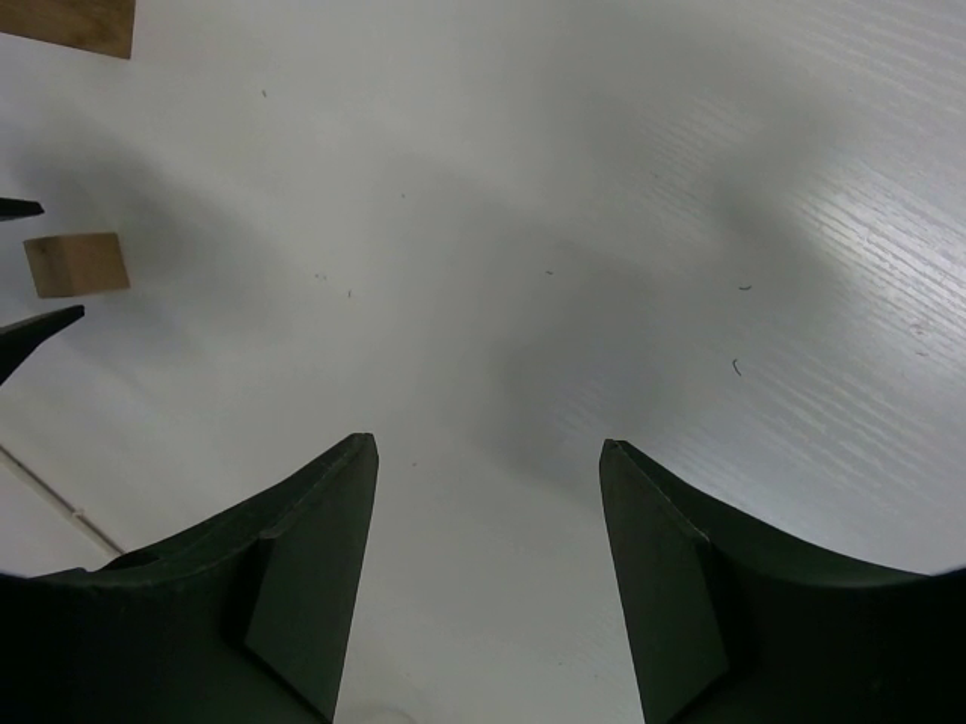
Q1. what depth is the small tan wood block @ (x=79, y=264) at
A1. 11.4 in from the camera.

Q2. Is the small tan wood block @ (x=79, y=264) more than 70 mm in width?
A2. No

